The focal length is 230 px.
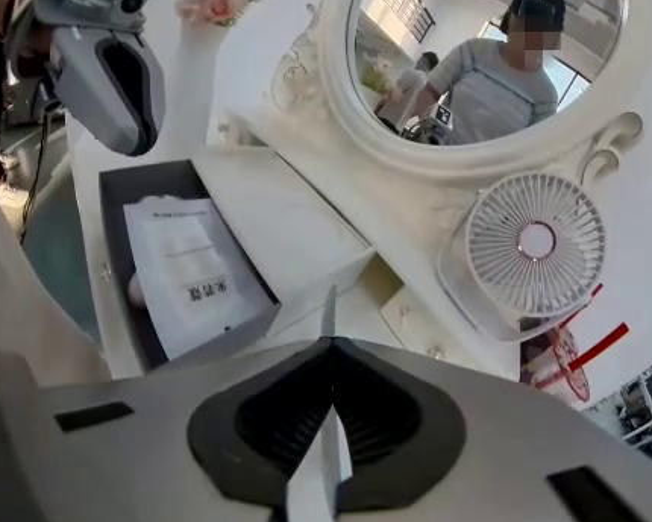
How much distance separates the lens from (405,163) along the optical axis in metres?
0.326

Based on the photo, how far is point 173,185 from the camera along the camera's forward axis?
26.8 centimetres

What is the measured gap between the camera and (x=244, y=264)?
237 millimetres

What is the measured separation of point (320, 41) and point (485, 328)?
1.857 ft

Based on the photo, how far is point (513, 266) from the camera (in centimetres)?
19.7

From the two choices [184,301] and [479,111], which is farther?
[479,111]

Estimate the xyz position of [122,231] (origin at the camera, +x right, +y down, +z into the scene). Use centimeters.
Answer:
(-22.7, -2.5, 20.6)

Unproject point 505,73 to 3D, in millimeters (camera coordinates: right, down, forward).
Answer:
(619, -614, 491)

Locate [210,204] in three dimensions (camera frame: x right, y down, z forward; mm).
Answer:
(-135, -63, 243)

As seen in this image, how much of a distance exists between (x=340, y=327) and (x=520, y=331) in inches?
8.56

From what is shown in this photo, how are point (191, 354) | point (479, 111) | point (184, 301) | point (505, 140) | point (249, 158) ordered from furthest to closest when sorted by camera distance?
1. point (479, 111)
2. point (249, 158)
3. point (505, 140)
4. point (184, 301)
5. point (191, 354)

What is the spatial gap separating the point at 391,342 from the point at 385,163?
27.6 cm

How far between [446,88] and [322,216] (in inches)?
32.35

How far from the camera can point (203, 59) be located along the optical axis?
247 millimetres

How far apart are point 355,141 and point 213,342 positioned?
0.368m

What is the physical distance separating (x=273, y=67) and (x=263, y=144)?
249mm

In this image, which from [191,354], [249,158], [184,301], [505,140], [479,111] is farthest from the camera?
[479,111]

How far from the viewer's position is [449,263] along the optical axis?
0.270 meters

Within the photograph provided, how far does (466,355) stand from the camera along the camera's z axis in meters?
0.244

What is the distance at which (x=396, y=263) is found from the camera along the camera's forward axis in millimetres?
270

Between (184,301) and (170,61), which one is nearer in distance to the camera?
(184,301)

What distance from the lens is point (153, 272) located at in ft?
0.575

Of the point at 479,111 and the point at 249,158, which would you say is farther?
the point at 479,111
